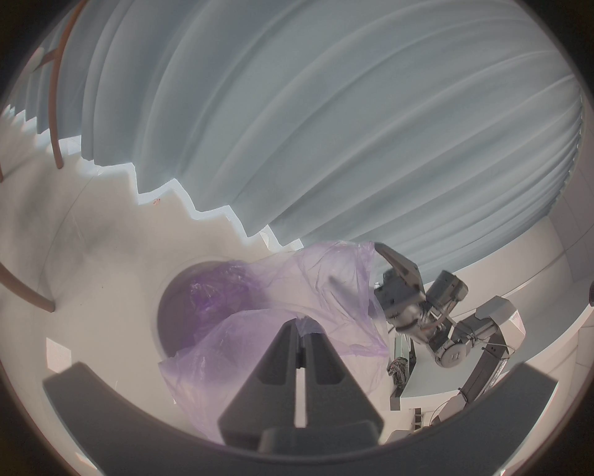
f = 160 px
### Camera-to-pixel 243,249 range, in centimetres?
I'd say 60.9 cm.

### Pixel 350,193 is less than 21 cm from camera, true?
no

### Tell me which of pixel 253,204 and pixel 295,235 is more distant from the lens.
Pixel 295,235 is more distant.

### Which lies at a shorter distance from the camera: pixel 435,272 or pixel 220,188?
Pixel 220,188, I think.

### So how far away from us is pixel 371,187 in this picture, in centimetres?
That's 46.5 cm.

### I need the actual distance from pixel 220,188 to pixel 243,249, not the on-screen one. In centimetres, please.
25.1 cm or so.

